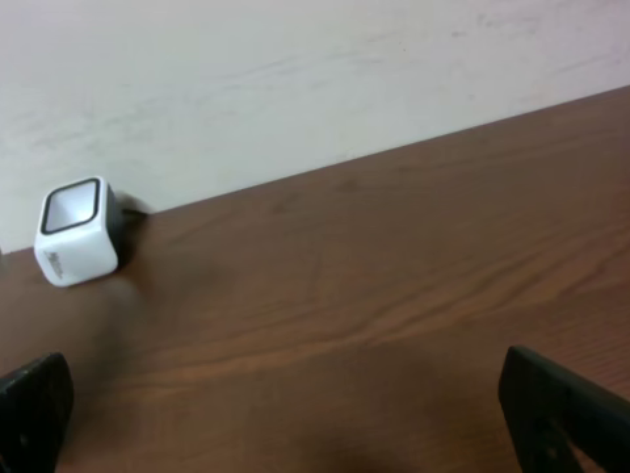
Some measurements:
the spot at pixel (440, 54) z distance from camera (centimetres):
54.7
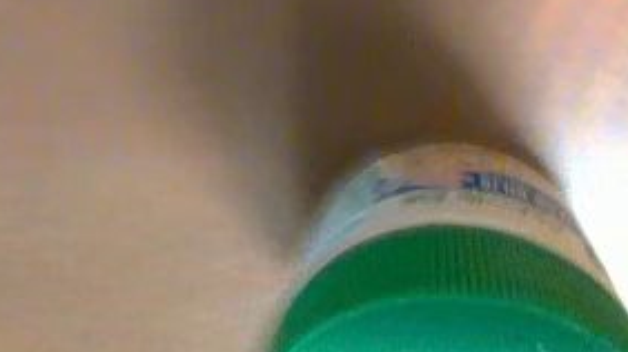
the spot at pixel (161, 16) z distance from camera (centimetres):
17.6
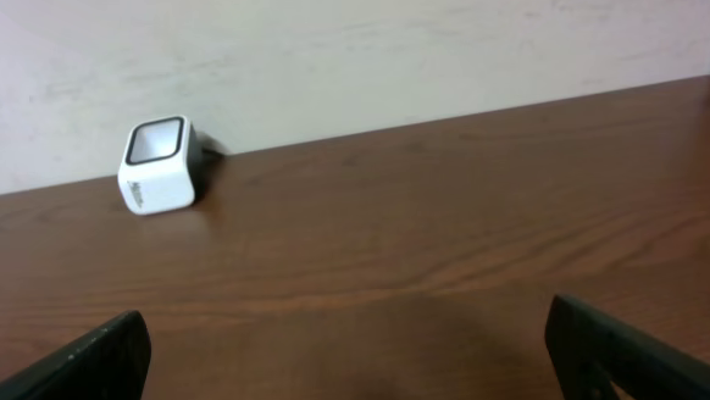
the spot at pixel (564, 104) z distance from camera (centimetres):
59.6
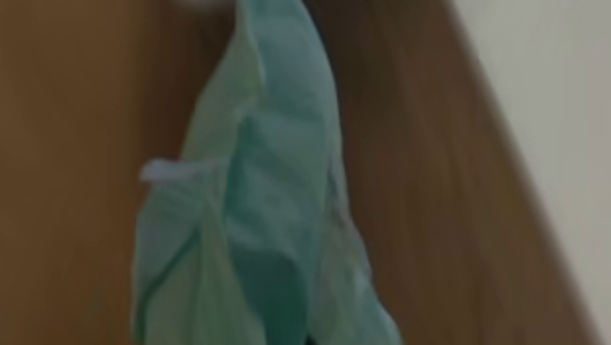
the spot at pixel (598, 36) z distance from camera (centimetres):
32.1
